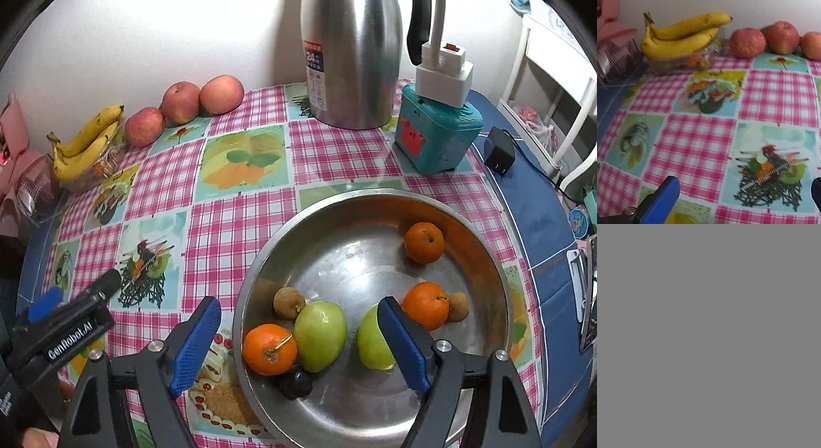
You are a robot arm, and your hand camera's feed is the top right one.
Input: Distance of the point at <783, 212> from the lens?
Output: Roughly 13.9 centimetres
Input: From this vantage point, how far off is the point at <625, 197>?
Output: Roughly 20.6 centimetres
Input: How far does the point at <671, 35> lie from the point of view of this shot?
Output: Roughly 33.9 centimetres
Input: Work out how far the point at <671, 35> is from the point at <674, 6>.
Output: Roughly 11.9 centimetres
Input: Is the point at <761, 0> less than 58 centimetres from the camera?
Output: Yes
